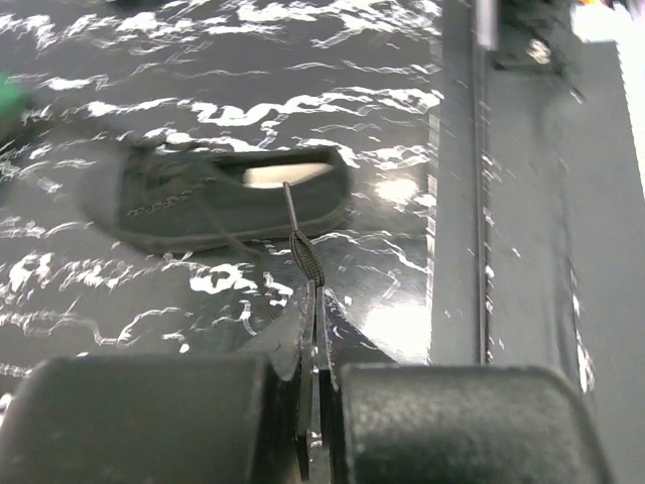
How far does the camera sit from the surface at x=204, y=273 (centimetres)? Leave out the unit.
34.5

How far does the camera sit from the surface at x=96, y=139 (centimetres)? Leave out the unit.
41.6

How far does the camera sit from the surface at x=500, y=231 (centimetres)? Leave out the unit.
31.5

